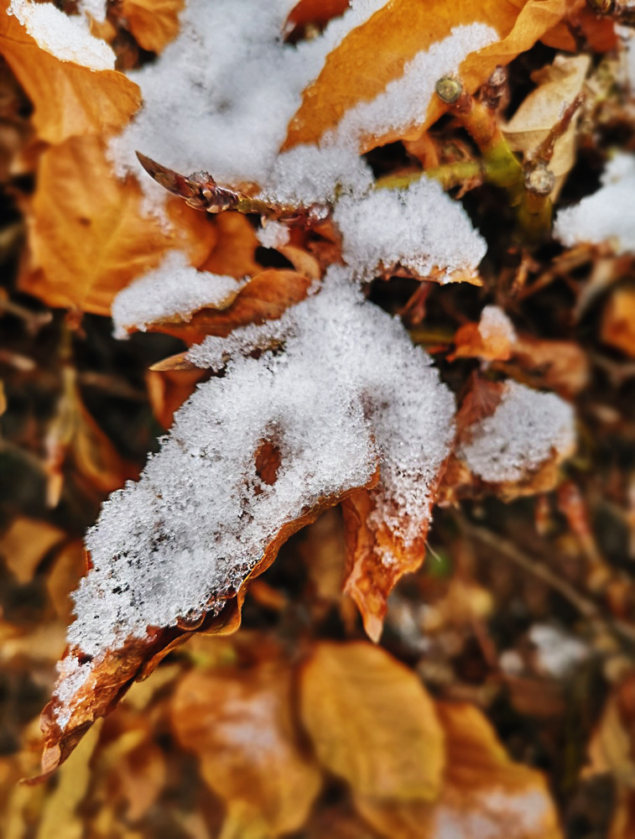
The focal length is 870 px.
Question: Depth reading at the yellow leaf at (98, 230)? Reply in plain English.
Answer: Depth: 124 millimeters.

Question: I'd like the distance from the camera to the dry brown leaf at (144, 658). Reply in plain English.
Answer: Maybe 112 millimeters.

Question: The spot at (481, 32): more than 56 millimeters from the lens or not? Answer yes or no.
Answer: yes

